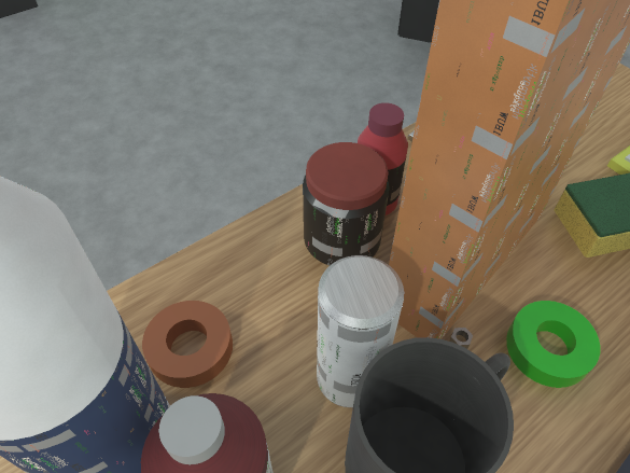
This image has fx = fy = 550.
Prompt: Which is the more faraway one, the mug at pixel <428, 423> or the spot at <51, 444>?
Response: the mug at pixel <428, 423>

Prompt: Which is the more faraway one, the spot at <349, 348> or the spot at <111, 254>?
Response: the spot at <111, 254>

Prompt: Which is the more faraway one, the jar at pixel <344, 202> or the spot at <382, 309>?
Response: the jar at pixel <344, 202>

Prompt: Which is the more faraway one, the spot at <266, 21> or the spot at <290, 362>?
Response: the spot at <266, 21>

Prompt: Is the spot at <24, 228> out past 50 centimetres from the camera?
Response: nope

